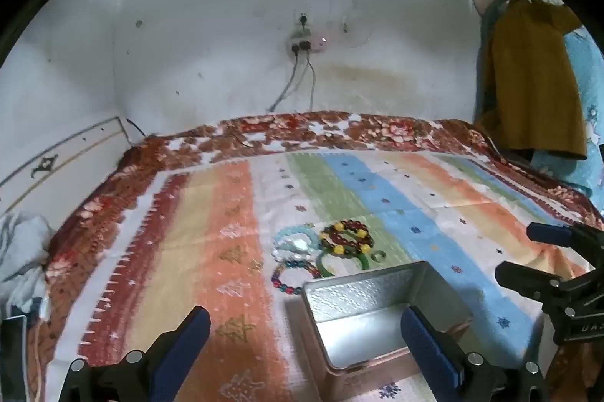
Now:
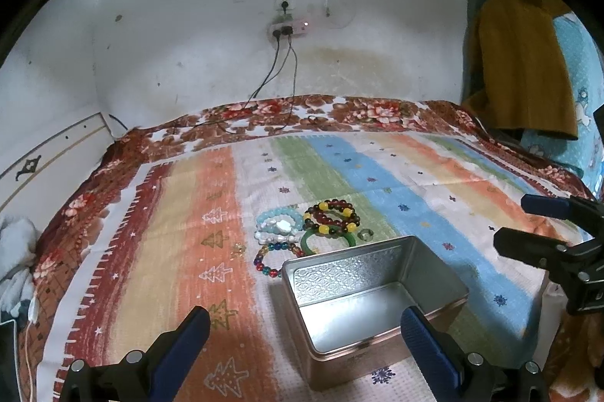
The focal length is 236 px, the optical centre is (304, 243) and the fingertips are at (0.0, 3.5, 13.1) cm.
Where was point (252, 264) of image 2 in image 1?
[269, 281]
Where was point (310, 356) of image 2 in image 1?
[325, 370]
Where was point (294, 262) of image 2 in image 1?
[313, 283]
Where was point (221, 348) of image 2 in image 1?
[238, 359]
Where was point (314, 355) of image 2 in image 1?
[329, 370]
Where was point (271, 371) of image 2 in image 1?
[286, 384]
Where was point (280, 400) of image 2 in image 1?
out of view
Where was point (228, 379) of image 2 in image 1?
[244, 389]
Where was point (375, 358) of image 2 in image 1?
[384, 375]
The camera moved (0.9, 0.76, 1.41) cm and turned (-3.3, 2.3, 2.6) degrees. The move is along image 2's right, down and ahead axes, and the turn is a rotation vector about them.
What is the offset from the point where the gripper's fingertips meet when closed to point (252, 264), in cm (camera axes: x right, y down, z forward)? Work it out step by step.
Same point in image 1: (269, 281)
Lens distortion: small
Corrected for the turn = (269, 281) rotated by (3.3, -2.3, -2.6) degrees = (261, 269)
Disparity in x = 261 - 252 = 9 px, too small to triangulate
Depth by eye: about 29.0 cm
Right of the camera: about -6.6 cm
Down from the camera: about 2.6 cm
From the fingertips = (right, down, depth) - fingertips = (-6.6, 2.6, 29.0) - (0.0, 3.5, 13.1) = (-6.6, -0.9, 15.9) cm
Would the fingertips close on that exact spot? no
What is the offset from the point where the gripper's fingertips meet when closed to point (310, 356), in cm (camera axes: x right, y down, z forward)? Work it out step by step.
Same point in image 1: (325, 370)
Lens distortion: too large to triangulate
Depth by eye: about 13.6 cm
Right of the camera: about 0.3 cm
Down from the camera: about 7.1 cm
From the fingertips = (right, down, depth) - fingertips = (0.3, 7.1, 13.6) - (0.0, 3.5, 13.1) = (0.3, 3.6, 0.5) cm
Would the fingertips close on that exact spot? no
